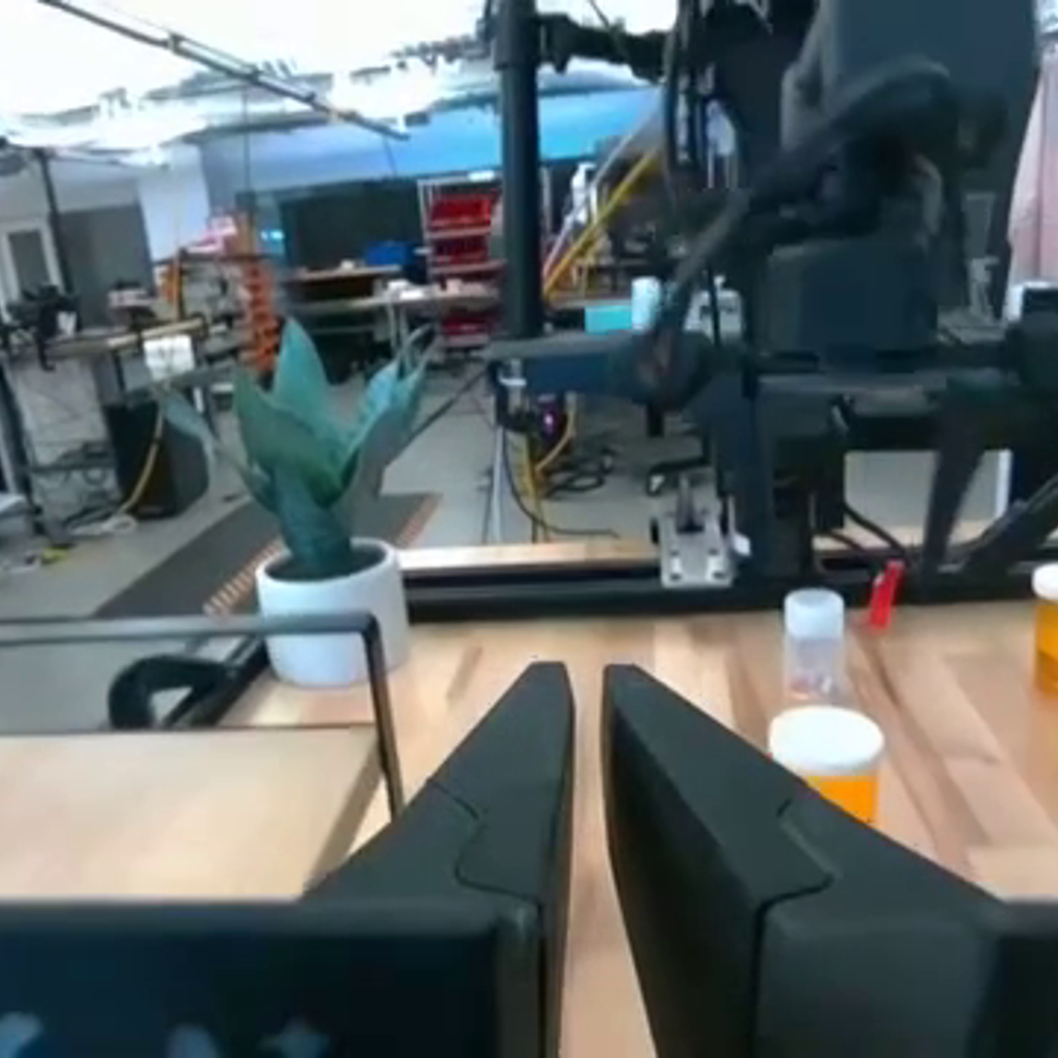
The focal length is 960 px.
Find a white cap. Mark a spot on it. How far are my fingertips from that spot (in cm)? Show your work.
Where the fingertips would meet: pixel (587, 704), depth ≈ 11.0 cm
White cap: pixel (821, 739), depth ≈ 38.5 cm
Forward = object depth - fingertip depth = 38.5 - 11.0 = 27.5 cm
Right of the fingertips ≈ 12.0 cm
Down from the fingertips ≈ 6.2 cm
Total distance = √(forward² + right² + down²) = √(27.5² + 12.0² + 6.2²) = 30.6 cm
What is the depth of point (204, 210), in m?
4.89
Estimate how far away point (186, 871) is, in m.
0.21
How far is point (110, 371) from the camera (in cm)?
451.1
